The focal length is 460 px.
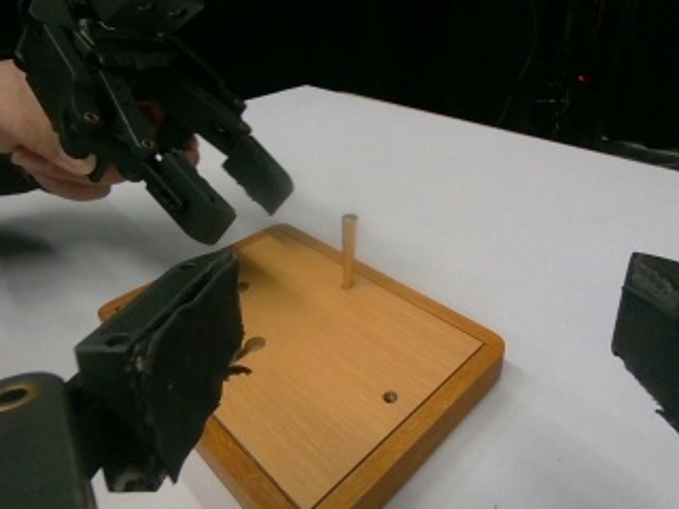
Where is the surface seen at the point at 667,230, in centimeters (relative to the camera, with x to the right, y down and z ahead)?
(22.8, -1.7, 30.0)

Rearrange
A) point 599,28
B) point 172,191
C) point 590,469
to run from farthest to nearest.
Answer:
point 599,28, point 172,191, point 590,469

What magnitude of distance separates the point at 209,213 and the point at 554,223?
241mm

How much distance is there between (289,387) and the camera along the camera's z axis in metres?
0.19

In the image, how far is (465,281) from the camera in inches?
10.82

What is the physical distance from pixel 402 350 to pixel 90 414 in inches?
5.90

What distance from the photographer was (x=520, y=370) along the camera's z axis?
0.21m

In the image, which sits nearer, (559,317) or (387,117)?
(559,317)

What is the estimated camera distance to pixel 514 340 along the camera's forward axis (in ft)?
0.75

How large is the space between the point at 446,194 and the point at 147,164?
24.1 centimetres

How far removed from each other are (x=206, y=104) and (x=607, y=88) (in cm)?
151.0

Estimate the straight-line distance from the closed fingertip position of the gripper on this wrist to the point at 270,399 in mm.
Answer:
101

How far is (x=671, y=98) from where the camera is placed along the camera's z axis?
159.8cm

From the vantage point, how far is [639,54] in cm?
160.4

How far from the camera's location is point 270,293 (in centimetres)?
24.5

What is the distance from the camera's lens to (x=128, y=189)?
1.411 ft

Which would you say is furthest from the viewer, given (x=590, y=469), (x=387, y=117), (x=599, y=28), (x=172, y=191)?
(x=599, y=28)

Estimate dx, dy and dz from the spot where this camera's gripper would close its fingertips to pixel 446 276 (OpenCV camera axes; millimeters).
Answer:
(47, 7, 168)

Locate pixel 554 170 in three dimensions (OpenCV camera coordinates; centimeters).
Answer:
(19.3, -7.5, 39.6)

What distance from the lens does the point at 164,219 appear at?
37.7 centimetres

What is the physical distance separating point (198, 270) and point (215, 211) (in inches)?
4.78

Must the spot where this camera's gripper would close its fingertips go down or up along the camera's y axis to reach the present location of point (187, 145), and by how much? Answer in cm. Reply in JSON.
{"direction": "up", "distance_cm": 7.0}

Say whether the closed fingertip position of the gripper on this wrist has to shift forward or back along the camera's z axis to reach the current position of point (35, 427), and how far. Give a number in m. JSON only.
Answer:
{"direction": "back", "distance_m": 0.054}

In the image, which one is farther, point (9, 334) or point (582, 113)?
point (582, 113)

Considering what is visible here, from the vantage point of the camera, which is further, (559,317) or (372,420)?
(559,317)

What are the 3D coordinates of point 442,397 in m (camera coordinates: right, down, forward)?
(0.040, 0.056, 0.177)

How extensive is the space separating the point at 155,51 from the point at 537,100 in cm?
182.1
